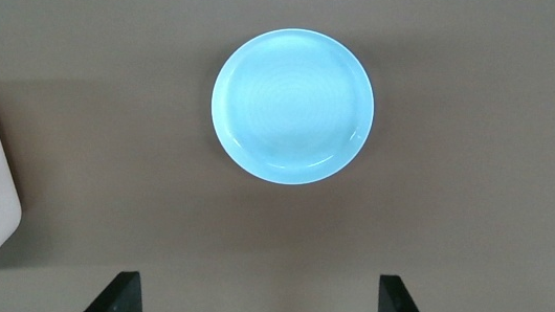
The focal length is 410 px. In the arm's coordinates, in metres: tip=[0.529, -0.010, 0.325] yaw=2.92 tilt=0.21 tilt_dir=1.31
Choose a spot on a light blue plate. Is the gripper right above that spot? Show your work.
Light blue plate: at (293, 98)
Spot straight below the gripper: (280, 98)
Error right in the image ≈ 0.016 m
Error up in the image ≈ -0.001 m
Image right, in the arm's axes = (cos(yaw), sin(yaw)) = (cos(2.92), sin(2.92)) = (-0.976, 0.220)
Image up, in the arm's axes = (-sin(yaw), cos(yaw)) = (-0.220, -0.976)
Move = error right × image right + error up × image up = 0.016 × (-0.976, 0.220) + (-0.001) × (-0.220, -0.976) = (-0.015, 0.004) m
Target = tip + move = (0.529, -0.010) + (-0.015, 0.004) = (0.514, -0.006) m
Length of the move = √((-0.015)² + 0.004²) = 0.016 m
Lined up (within 0.02 m)? 0.016 < 0.02, so yes
